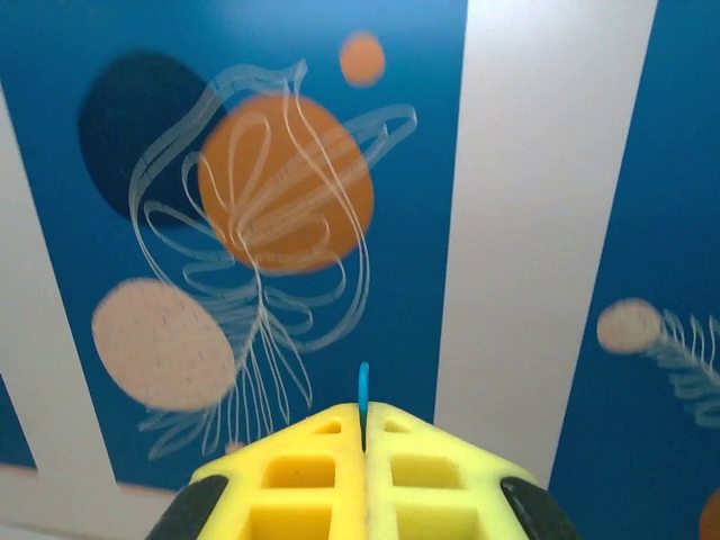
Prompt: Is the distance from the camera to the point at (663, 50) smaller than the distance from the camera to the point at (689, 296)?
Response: yes

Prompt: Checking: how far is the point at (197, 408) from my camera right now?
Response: approx. 0.513 m

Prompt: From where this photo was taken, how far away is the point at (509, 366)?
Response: approx. 0.415 m

